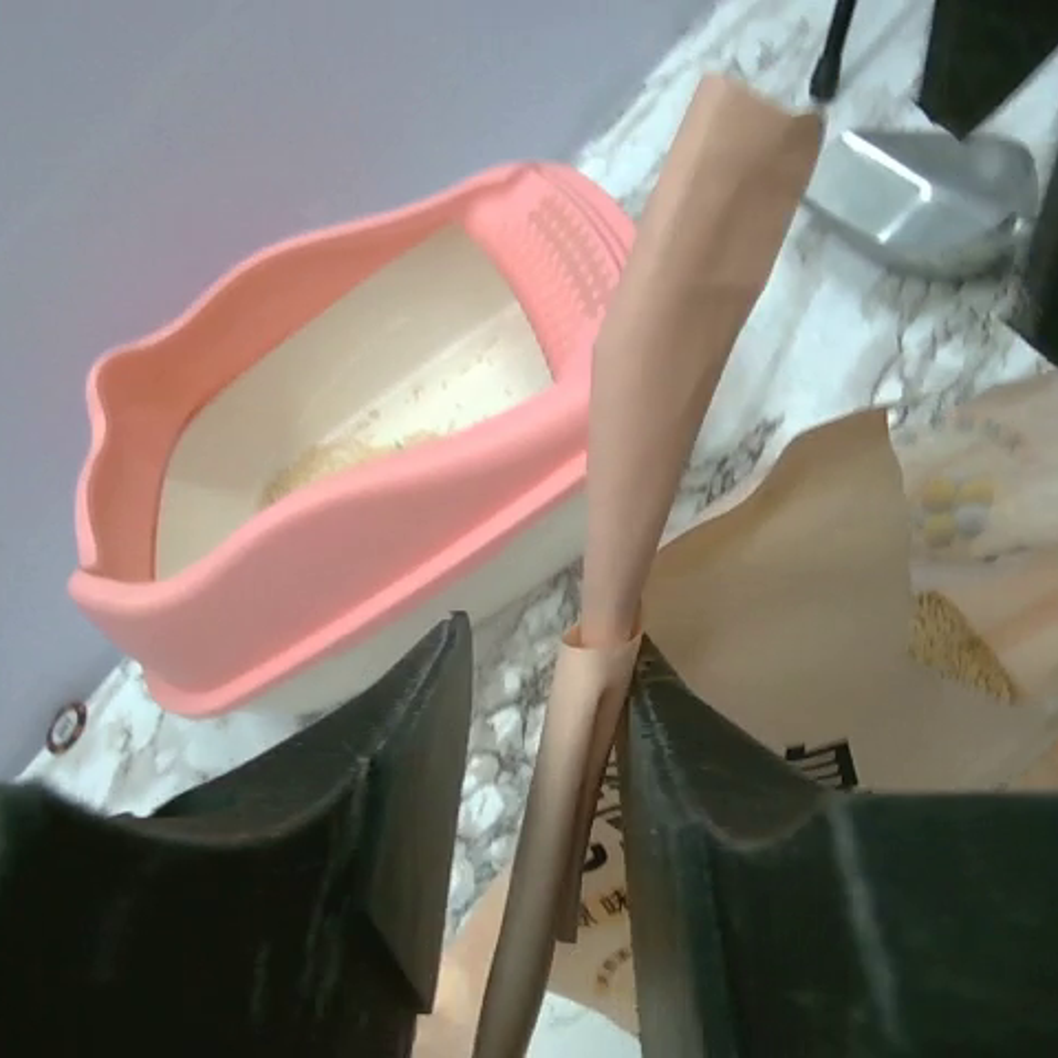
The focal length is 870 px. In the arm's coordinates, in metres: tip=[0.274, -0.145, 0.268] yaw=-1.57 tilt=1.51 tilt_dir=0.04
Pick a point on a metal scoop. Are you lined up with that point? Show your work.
Metal scoop: at (931, 203)
Where the gripper would land if lowered straight down: (878, 924)
Gap right in the image ≈ 0.108 m
Gap up in the image ≈ 0.365 m
Image right, in the arm's axes = (cos(yaw), sin(yaw)) = (cos(-1.57), sin(-1.57)) = (0.001, -1.000)
Image up, in the arm's axes = (-sin(yaw), cos(yaw)) = (1.000, 0.001)
Move = gap right · image right + gap up · image up = 0.108 · (0.001, -1.000) + 0.365 · (1.000, 0.001) = (0.365, -0.108) m
Target = tip + move = (0.274, -0.145) + (0.365, -0.108) = (0.639, -0.253) m
Distance to move = √(0.365² + (-0.108)²) = 0.381 m
Lined up (within 0.02 m)? 0.381 ≥ 0.02, so no
